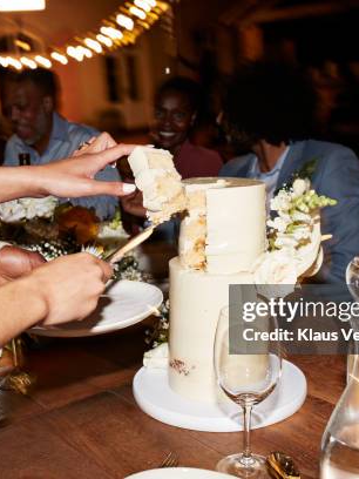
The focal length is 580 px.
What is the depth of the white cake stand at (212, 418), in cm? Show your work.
Edges: (135, 402), (307, 395)
Actual span: about 36.6 cm
Span in the image = sqrt((307 - 135)^2 + (402 - 395)^2) = 172 px
Distance from the camera = focal length * actual span / span in the image = 580 * 36.6 / 172 = 123.4 cm
